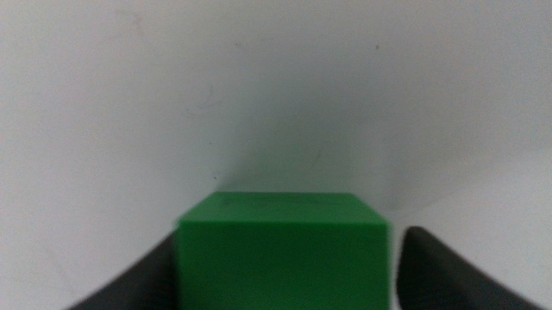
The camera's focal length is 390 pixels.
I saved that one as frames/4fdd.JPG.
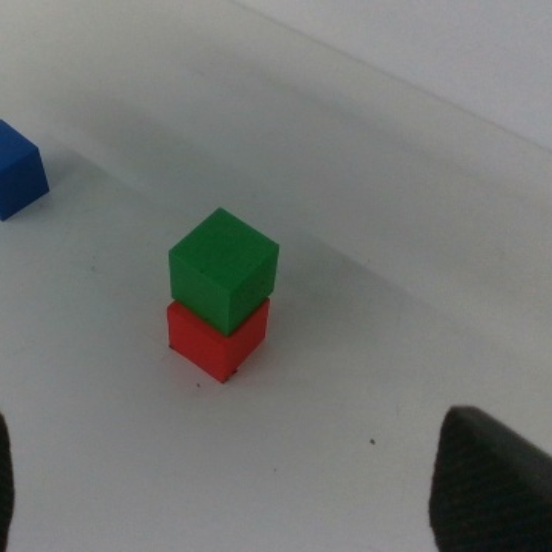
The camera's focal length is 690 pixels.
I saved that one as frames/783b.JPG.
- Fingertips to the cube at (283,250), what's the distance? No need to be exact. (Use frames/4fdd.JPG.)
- approximately 0.04 m
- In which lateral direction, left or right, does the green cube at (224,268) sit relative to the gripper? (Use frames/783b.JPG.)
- right
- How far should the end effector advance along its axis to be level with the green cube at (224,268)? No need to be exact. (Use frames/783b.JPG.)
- approximately 0.28 m
